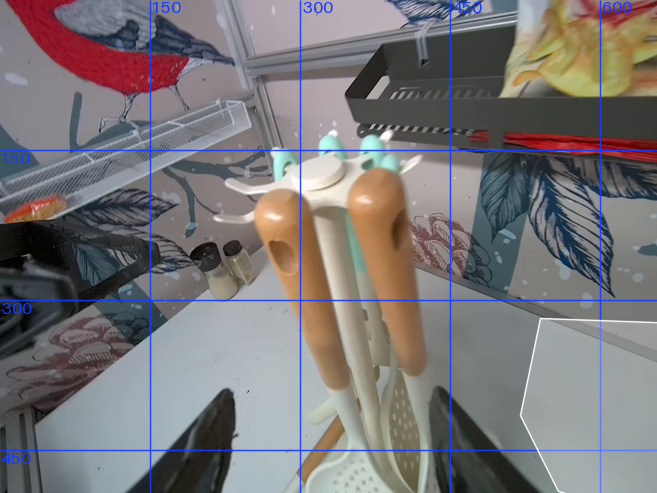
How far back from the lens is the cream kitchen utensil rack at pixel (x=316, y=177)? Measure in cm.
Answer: 13.1 centimetres
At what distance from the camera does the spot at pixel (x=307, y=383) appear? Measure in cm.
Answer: 48.8 centimetres
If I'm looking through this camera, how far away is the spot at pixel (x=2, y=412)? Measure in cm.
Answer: 54.3 centimetres
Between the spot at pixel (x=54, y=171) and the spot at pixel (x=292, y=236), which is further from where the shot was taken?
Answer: the spot at pixel (x=54, y=171)
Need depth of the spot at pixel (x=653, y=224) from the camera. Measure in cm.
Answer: 38.0 centimetres
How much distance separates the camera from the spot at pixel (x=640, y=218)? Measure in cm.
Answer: 38.6 centimetres
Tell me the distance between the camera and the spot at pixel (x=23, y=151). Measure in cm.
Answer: 47.1 centimetres
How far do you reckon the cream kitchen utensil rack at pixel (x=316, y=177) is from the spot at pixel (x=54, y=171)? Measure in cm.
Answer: 57.2 centimetres
